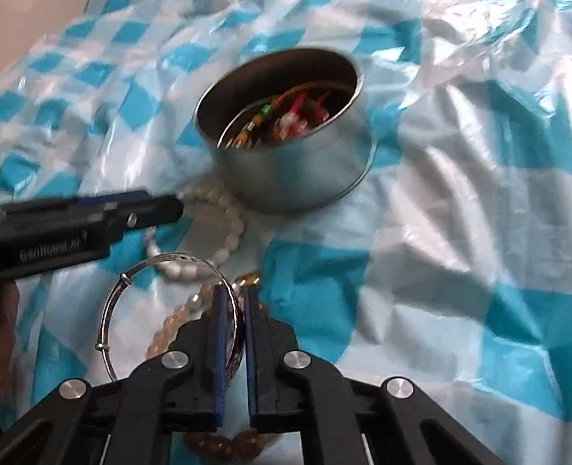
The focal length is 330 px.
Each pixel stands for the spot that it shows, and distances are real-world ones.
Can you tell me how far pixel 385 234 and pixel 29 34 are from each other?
3.141 feet

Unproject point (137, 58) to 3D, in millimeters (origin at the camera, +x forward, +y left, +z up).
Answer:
(418, 223, 271)

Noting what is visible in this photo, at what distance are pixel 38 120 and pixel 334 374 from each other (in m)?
0.479

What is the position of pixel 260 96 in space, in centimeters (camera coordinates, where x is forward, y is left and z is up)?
(20.6, 1.5, 9.1)

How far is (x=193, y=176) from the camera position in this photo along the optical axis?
0.712ft

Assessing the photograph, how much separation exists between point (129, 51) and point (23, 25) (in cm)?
49.7

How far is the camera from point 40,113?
13.46 inches

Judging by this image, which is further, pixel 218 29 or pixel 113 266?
pixel 218 29

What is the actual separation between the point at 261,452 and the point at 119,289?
10.4 cm

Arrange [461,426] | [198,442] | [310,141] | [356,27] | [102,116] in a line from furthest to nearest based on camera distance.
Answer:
1. [102,116]
2. [356,27]
3. [310,141]
4. [198,442]
5. [461,426]

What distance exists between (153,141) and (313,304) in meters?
0.197

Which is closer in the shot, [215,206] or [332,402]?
[332,402]

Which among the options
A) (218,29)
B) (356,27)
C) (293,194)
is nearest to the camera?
(293,194)

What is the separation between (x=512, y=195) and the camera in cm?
12.5

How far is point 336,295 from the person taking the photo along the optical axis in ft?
0.473

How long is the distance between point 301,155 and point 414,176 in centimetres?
6.0

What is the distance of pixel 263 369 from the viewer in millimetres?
78

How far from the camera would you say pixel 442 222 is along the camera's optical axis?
13.6 cm

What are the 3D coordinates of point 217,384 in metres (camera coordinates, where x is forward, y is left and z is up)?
(0.072, 0.015, -0.037)

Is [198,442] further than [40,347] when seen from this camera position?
No

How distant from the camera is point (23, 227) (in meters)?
0.095

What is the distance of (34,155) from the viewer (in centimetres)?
32.6

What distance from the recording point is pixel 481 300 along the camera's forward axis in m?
0.116
